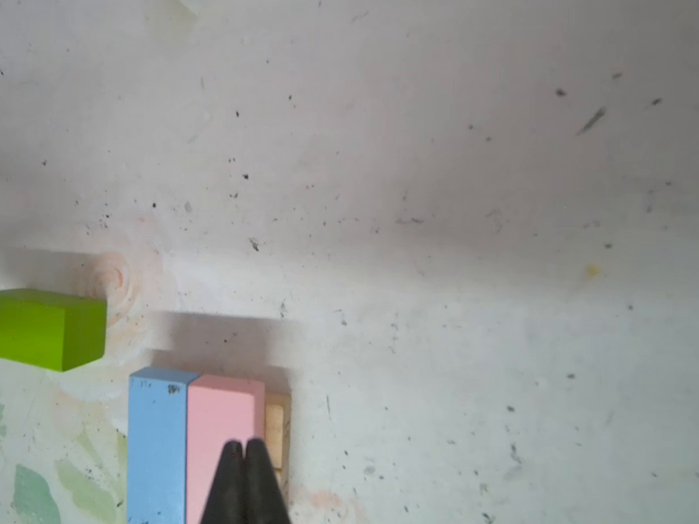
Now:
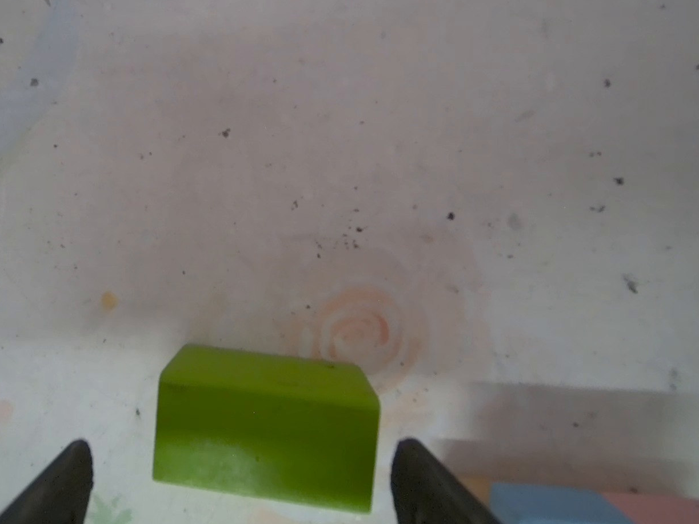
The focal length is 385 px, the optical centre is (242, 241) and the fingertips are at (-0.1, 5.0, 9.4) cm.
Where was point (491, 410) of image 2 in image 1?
[177, 330]
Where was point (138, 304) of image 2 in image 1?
[4, 265]
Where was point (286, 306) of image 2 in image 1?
[72, 264]
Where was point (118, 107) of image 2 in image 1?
out of view
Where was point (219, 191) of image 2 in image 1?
[41, 197]
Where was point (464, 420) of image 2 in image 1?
[163, 337]
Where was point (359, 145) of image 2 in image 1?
[107, 164]
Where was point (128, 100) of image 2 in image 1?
[1, 148]
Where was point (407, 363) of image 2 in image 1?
[132, 299]
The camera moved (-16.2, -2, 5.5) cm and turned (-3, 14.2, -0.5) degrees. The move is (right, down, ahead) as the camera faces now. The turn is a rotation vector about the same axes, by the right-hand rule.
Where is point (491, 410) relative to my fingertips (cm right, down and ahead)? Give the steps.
In image 1: (177, 330)
Lens distortion: small
Corrected for the turn = (177, 330) rotated by (3, -14.2, 0.5) degrees = (73, 314)
Disparity in x = 73 − 491 = -418 px
Pixels from centre = 73 − 242 = -169 px
Depth = (focal length × move right − pixels from centre × move ahead) ÷ disparity = (385 × (-16.2) − (-169) × 5.5) ÷ (-418) = (-6237 − (-929.5)) ÷ (-418) = -5307.5 ÷ (-418) = 12.7 cm
Right of the camera ≈ 8.2 cm
Down from the camera ≈ 5.2 cm
From the fingertips = (right, down, depth) − fingertips = (8.2, 5.2, 12.7) − (-0.1, 5.0, 9.4) = (8.3, 0.2, 3.3) cm
Between the fingers? no
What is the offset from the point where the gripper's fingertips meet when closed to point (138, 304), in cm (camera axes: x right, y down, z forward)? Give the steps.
In image 1: (4, 265)
Lens distortion: small
Corrected for the turn = (4, 265) rotated by (3, -14.2, 0.5) degrees = (-155, 245)
Disparity in x = -155 − 138 = -293 px
Pixels from centre = -155 − 242 = -397 px
Depth = (focal length × move right − pixels from centre × move ahead) ÷ disparity = (385 × (-16.2) − (-397) × 5.5) ÷ (-293) = (-6237 − (-2183.5)) ÷ (-293) = -4053.5 ÷ (-293) = 13.8 cm
Right of the camera ≈ -3.8 cm
Down from the camera ≈ 2.1 cm
From the fingertips = (right, down, depth) − fingertips = (-3.8, 2.1, 13.8) − (-0.1, 5.0, 9.4) = (-3.7, -2.9, 4.4) cm
Between the fingers? no
